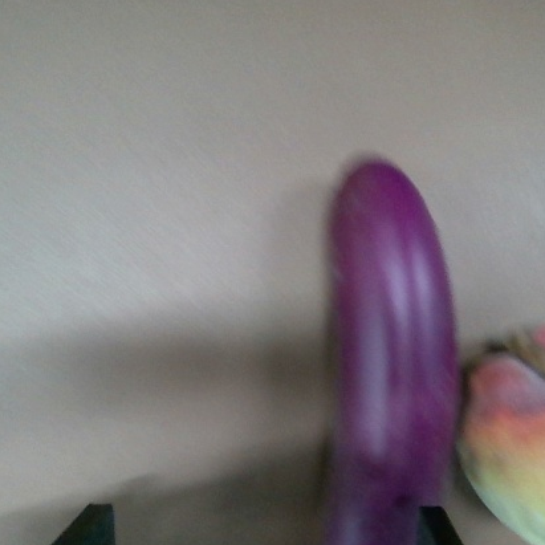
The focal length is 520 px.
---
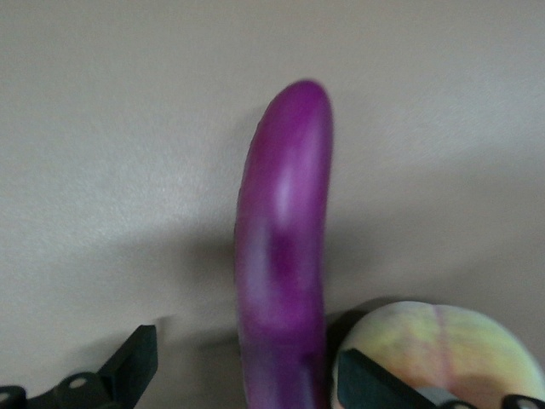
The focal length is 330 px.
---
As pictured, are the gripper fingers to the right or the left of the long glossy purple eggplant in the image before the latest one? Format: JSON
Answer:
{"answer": "left"}
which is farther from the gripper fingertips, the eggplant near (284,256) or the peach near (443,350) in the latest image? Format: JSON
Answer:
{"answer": "peach"}
